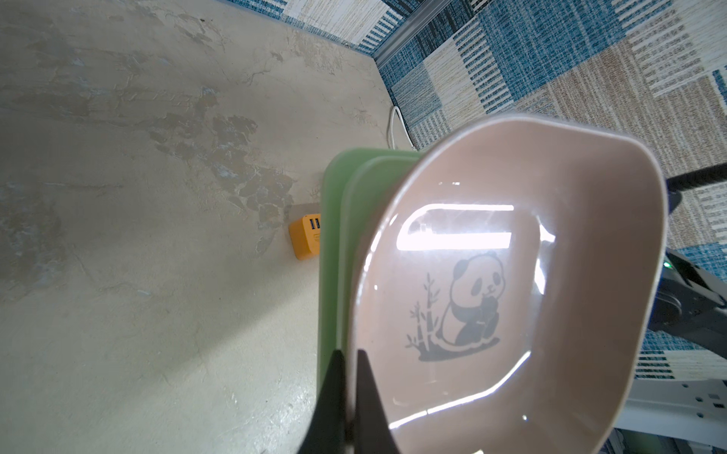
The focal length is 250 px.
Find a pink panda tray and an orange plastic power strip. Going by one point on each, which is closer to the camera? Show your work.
Pink panda tray: pixel (506, 278), depth ~ 12.9 cm
Orange plastic power strip: pixel (304, 229), depth ~ 31.3 cm
Comparison: 12.9 < 31.3
Closer to the camera: pink panda tray
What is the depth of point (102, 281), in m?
0.195
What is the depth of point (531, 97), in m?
0.570
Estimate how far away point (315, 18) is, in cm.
52.9
